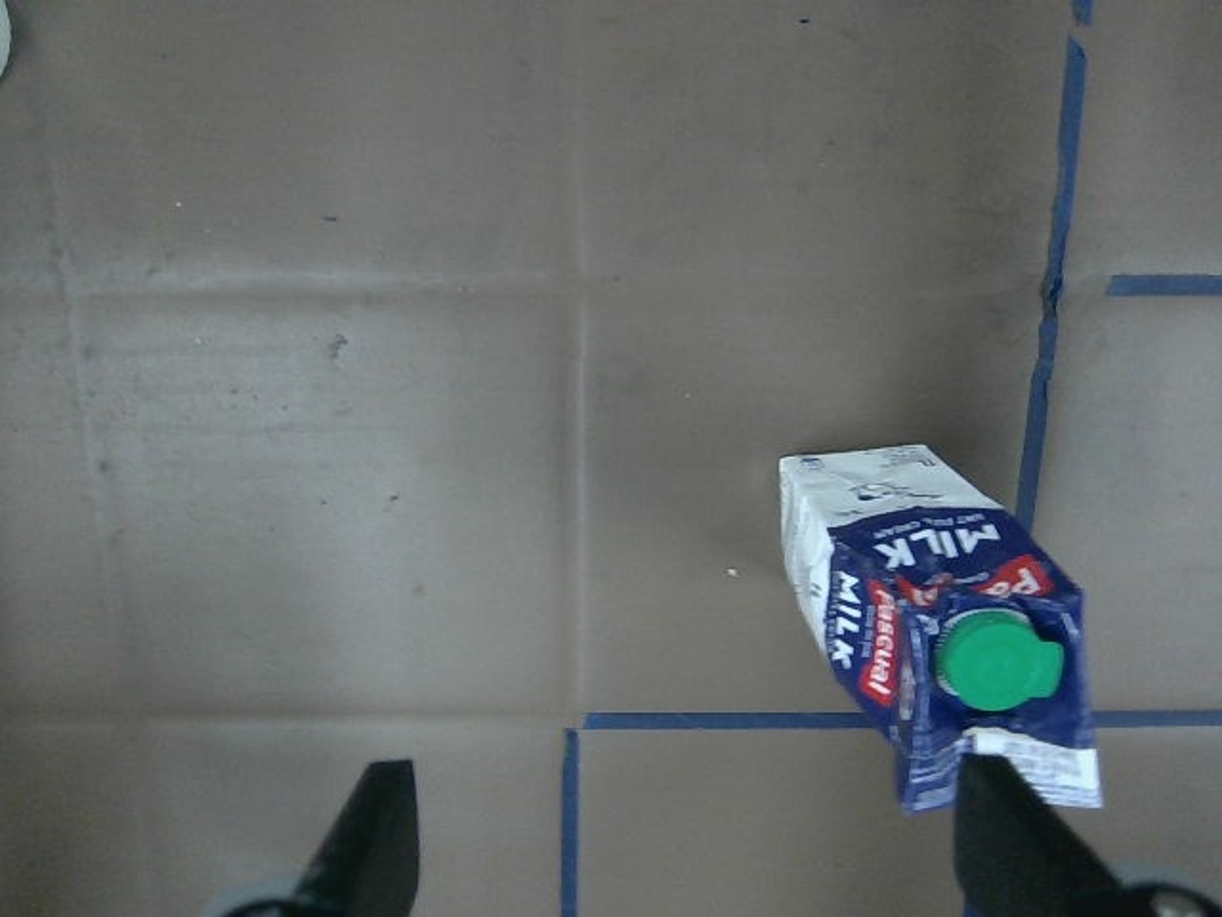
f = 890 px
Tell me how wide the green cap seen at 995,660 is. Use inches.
About 1.5 in
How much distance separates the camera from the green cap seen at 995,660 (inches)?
About 10.9 in
